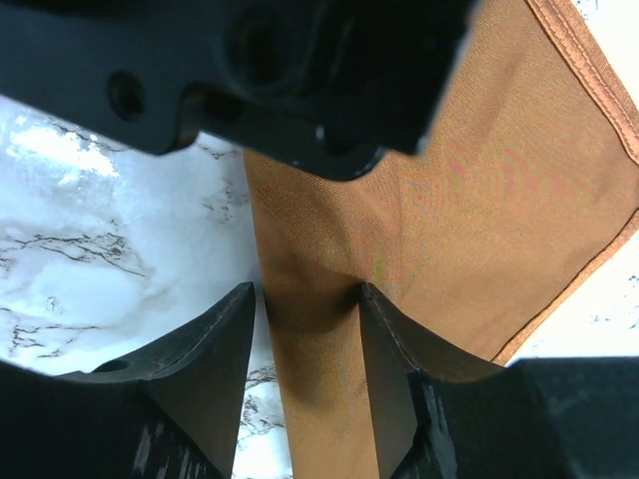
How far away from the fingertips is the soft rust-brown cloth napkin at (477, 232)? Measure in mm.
79 mm, roughly.

